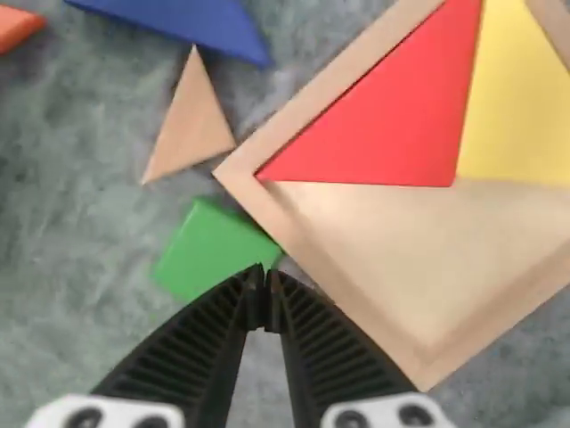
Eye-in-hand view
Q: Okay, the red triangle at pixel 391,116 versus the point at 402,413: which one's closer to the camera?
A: The point at 402,413.
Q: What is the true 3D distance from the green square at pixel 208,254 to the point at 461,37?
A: 11.1 cm.
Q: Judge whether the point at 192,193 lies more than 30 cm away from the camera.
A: No.
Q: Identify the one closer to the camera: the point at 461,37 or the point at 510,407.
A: The point at 461,37.
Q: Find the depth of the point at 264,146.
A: 13.5 cm.
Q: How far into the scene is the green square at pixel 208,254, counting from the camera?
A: 14.1 cm.
